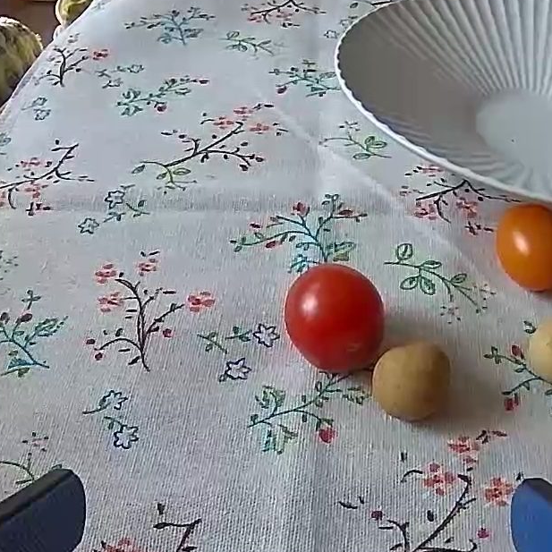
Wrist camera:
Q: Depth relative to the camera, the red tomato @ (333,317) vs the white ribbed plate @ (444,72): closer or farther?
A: Closer.
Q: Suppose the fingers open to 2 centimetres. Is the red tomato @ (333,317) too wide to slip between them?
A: Yes.
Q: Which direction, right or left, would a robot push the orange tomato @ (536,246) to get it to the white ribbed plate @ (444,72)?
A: Left.
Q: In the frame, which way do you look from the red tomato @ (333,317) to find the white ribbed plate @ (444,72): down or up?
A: Up.
